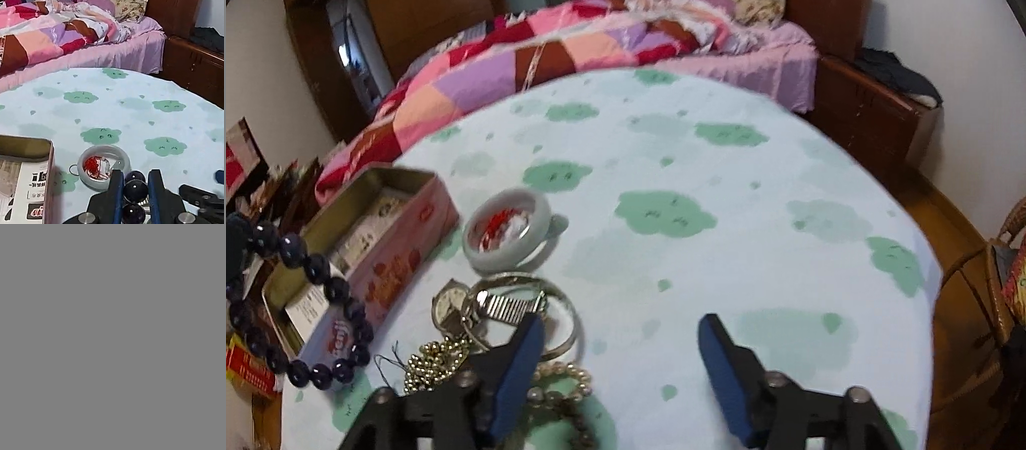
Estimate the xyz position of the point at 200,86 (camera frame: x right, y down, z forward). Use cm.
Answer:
(62.6, -18.6, 145.5)

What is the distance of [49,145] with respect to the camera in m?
0.282

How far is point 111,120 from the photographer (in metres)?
0.394

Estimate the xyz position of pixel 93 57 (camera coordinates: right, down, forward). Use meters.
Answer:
(-0.096, -0.284, 1.099)

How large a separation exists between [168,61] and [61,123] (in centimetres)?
134.5

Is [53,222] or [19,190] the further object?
[19,190]

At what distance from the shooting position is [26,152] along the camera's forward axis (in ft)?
0.957

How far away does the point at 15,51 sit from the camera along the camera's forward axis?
84.9 cm

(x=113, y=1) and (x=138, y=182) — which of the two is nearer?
(x=138, y=182)

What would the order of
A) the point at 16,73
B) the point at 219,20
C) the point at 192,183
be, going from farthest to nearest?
the point at 219,20 → the point at 16,73 → the point at 192,183

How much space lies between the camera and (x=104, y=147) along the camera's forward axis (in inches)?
12.45

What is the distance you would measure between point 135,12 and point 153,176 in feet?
5.217

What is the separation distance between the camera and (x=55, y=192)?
0.856 ft

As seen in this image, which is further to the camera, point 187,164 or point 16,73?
point 16,73

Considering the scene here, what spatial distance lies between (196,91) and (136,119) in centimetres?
123.7

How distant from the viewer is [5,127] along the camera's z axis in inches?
13.76

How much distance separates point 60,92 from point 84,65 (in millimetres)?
627

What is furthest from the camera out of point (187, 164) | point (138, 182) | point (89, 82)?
point (89, 82)

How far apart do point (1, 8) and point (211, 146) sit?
2.091m

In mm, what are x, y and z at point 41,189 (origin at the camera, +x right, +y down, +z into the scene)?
(-93, 98, 257)

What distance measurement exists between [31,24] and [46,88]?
0.796 m

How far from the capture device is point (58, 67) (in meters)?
0.961

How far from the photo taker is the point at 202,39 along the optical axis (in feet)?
4.663
